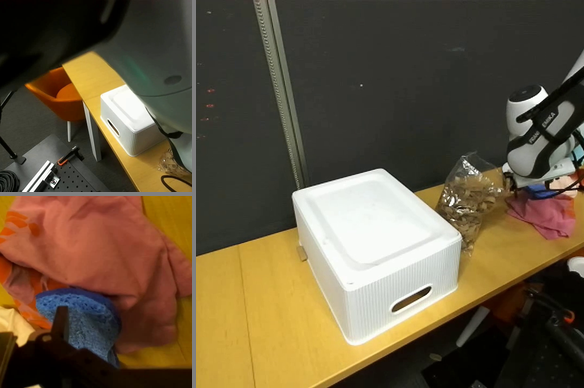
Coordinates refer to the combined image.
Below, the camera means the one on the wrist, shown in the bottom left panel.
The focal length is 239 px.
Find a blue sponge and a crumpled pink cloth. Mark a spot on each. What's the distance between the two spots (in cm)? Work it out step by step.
Blue sponge: pixel (92, 324), depth ≈ 19.6 cm
Crumpled pink cloth: pixel (85, 244), depth ≈ 20.1 cm
Difference in the image plane ≈ 6.8 cm
Depth difference = 20.1 − 19.6 = 0.5 cm
Distance = √(difference in the image plane² + depth difference²) = √(6.8² + 0.5²) = 6.8 cm
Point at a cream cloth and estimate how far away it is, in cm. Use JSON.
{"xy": [5, 321], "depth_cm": 30.0}
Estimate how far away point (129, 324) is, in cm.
24.5
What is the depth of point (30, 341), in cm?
11.7
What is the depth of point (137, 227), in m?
0.204
